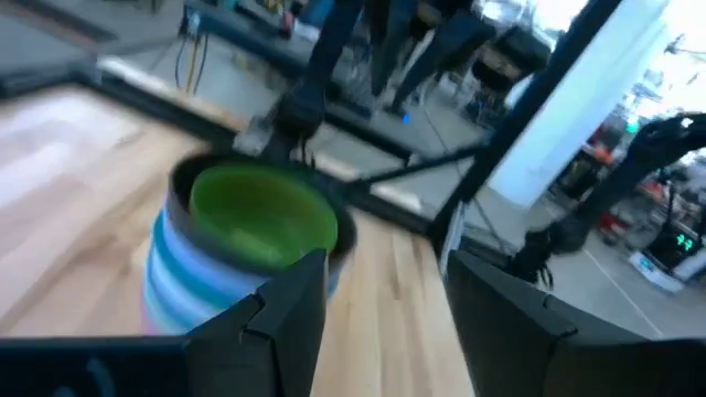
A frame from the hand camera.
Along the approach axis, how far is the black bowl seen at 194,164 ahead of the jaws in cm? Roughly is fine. 18 cm
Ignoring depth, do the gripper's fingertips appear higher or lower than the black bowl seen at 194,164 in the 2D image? Lower
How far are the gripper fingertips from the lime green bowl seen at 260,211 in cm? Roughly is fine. 24 cm
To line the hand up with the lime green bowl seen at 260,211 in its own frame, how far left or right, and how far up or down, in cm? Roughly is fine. Left by 10 cm; down by 7 cm
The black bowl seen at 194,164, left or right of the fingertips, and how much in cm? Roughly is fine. Left by 14 cm
